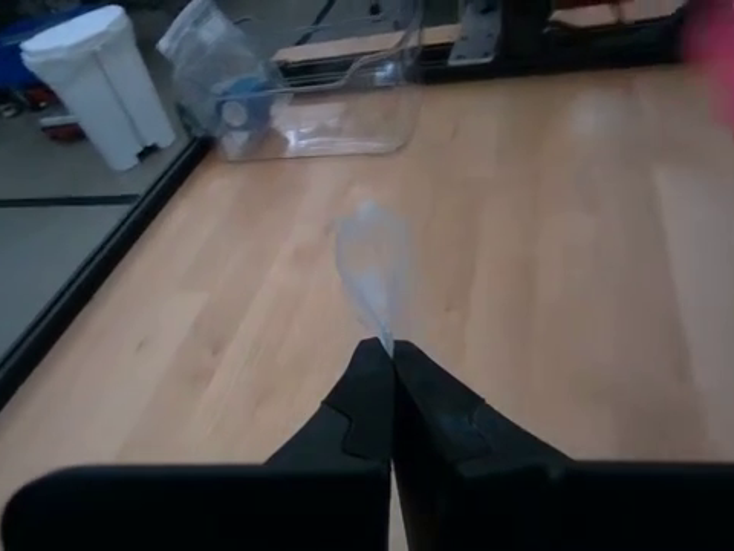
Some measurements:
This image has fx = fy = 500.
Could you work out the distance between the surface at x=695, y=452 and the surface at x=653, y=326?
Approx. 8.1 centimetres.
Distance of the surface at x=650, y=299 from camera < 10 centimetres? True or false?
False.
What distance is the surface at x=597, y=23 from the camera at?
Approx. 57.9 centimetres.
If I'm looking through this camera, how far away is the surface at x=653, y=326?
Approx. 31.5 centimetres.
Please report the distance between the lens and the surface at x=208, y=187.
Approx. 54.5 centimetres.
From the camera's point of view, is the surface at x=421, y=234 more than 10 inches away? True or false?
True.
